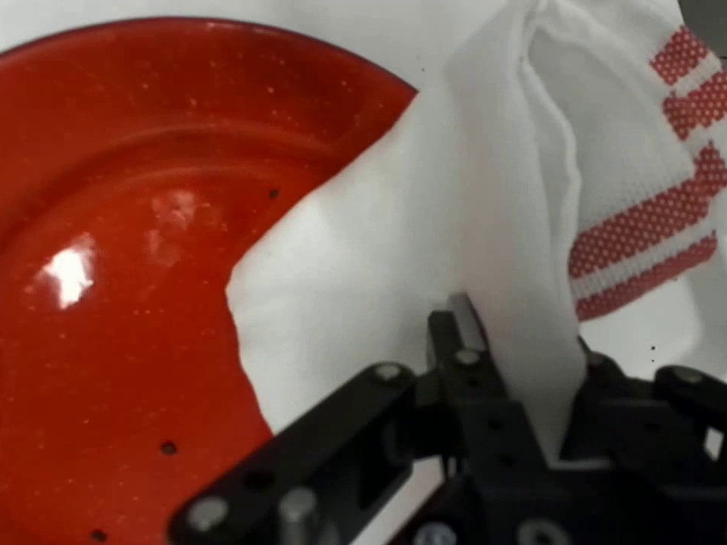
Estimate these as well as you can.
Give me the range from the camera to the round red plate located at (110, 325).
approximately 20.6 cm
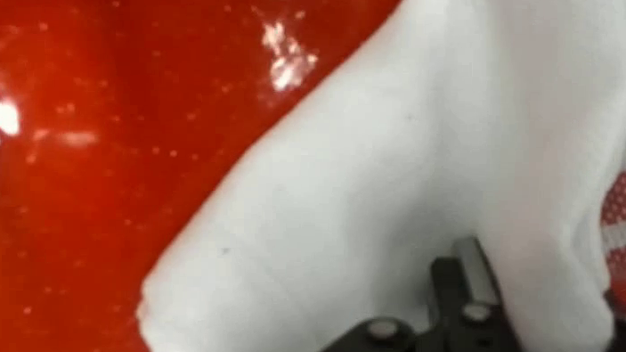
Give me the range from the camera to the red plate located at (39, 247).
approximately 15.4 cm
